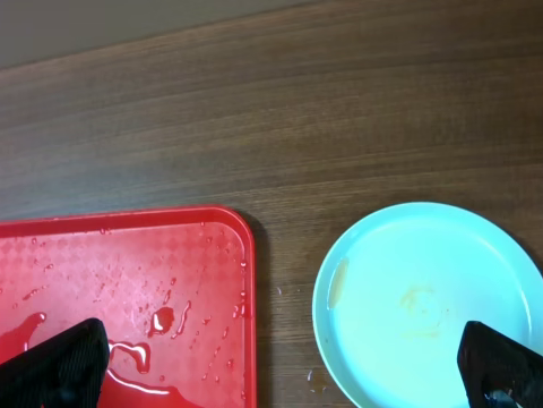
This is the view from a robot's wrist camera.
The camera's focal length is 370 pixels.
The photo places the tray near (94, 296) at a depth of 14.9 inches.
The range from the camera to the top plate near (434, 300) is 12.3 inches.
The range from the camera to point (499, 341) is 3.1 inches.
The distance from the top plate near (434, 300) to the tray near (94, 296) is 13.0 inches.
Depth comparison of point (346, 306) and point (204, 239): the farther is point (204, 239).
In the real scene, point (298, 300) and point (510, 362) are separated by 10.8 inches, point to point.
The distance between the lens and point (298, 300) is 13.4 inches.
The camera is separated from point (161, 302) by 14.3 inches.
